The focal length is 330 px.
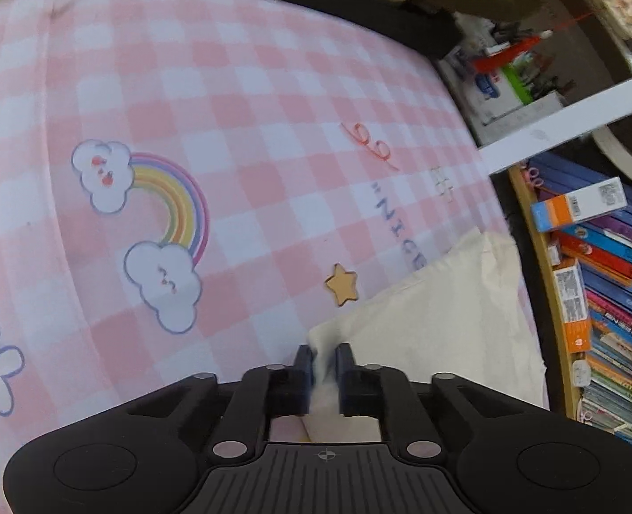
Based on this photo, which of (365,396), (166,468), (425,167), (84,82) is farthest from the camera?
(425,167)

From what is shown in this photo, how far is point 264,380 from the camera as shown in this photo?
0.300ft

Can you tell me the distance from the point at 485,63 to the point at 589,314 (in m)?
0.423

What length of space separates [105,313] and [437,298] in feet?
0.654

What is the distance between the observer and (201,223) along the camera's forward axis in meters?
0.149

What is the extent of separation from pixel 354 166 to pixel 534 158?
0.372 m

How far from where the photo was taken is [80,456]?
0.046 metres

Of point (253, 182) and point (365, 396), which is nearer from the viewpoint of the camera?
point (365, 396)

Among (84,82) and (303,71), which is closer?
(84,82)

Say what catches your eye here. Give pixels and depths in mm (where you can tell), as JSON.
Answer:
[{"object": "T-shirt", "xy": [452, 317], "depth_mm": 223}, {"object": "bench", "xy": [239, 113], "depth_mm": 180}, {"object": "yellow star", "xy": [343, 284], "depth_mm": 191}, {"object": "shelf", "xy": [616, 286]}]

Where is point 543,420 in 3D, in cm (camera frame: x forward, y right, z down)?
(5.7, 5.3, 3.8)

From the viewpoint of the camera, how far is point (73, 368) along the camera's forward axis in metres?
0.096

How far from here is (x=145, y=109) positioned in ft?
0.471

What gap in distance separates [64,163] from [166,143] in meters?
0.053

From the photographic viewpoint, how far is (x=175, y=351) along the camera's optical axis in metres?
0.123

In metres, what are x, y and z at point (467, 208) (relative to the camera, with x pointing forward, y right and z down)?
(0.332, 0.165, -0.054)

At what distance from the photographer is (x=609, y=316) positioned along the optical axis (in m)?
0.366

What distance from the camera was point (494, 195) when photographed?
40.5 centimetres
